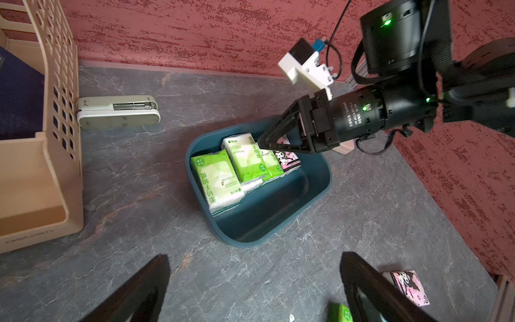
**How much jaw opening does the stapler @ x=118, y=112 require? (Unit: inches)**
1.8 in

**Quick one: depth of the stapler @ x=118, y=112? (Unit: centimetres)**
27.4 cm

